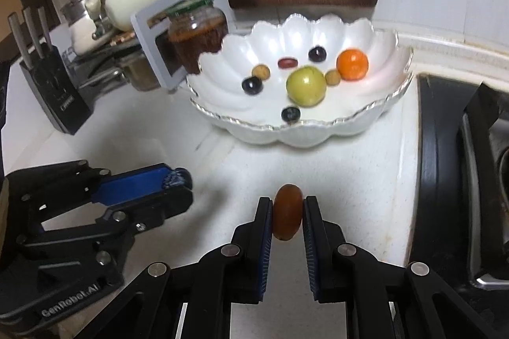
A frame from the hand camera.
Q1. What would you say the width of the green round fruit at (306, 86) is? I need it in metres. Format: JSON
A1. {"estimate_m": 0.046}

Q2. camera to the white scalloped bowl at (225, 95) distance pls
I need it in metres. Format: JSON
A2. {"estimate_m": 0.327}

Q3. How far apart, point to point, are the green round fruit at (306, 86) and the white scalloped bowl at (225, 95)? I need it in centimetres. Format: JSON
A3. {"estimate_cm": 12.0}

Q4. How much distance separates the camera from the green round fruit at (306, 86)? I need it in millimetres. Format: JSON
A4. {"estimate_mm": 274}

